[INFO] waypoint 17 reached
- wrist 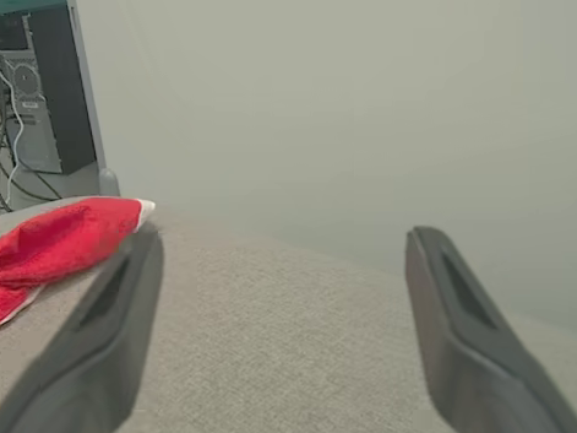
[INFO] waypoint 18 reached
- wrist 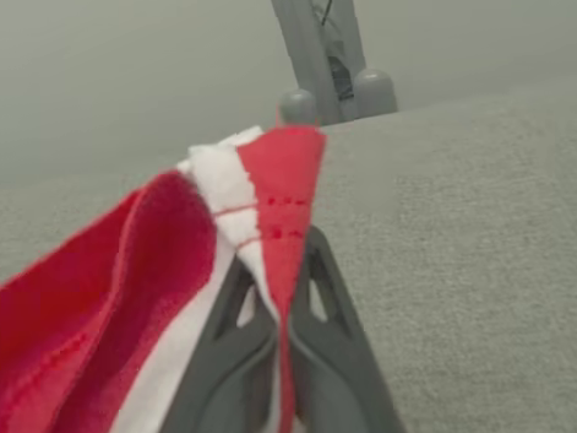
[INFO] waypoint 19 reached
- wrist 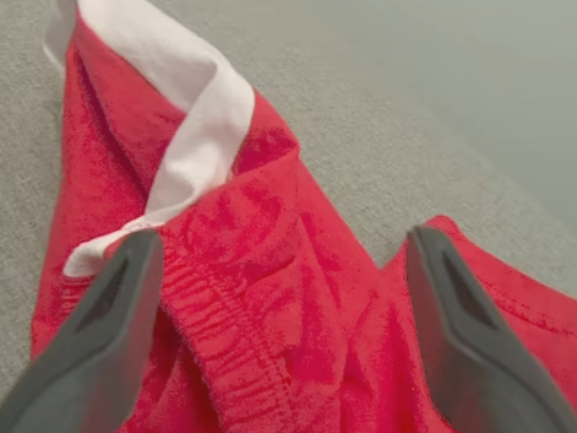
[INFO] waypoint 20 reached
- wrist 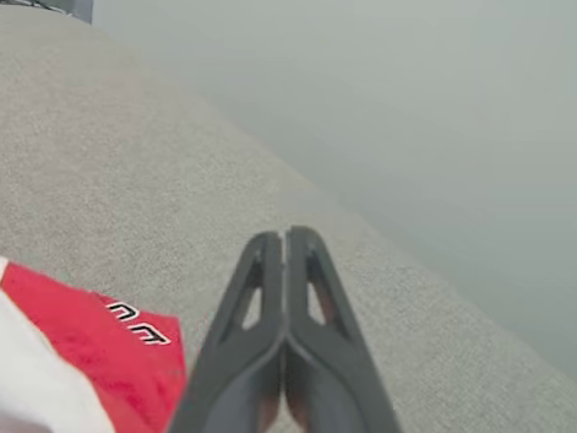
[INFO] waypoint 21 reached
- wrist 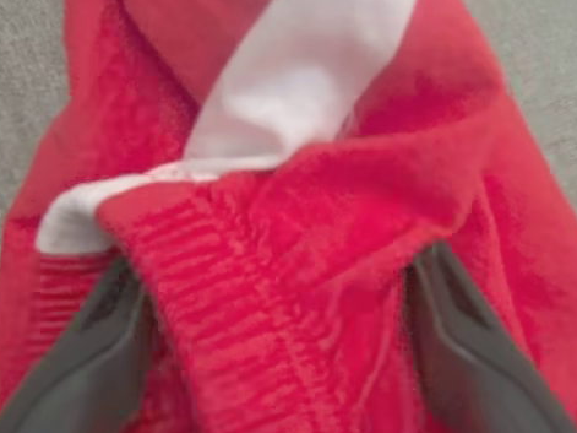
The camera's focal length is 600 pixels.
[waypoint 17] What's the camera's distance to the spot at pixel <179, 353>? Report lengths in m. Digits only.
0.315

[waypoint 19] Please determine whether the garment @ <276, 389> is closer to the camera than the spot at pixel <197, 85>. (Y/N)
Y

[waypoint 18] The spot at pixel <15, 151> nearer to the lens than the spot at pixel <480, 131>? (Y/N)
N

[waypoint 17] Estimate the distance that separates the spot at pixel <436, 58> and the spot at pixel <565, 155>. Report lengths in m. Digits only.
0.152

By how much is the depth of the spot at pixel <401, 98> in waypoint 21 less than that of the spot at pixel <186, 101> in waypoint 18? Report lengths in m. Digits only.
0.529

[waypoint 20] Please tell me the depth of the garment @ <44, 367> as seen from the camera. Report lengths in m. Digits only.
0.148

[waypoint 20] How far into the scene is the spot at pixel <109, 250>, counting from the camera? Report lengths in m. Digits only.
0.288

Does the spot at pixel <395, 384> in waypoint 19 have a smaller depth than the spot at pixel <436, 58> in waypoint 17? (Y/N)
Y

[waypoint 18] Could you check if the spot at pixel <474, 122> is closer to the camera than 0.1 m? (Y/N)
N

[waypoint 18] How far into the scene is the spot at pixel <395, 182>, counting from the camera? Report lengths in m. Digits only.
0.259

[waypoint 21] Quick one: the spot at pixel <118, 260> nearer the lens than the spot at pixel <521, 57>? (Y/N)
Y

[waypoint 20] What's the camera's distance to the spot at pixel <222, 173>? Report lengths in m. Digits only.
0.384

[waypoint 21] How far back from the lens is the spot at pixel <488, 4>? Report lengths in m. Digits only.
0.185

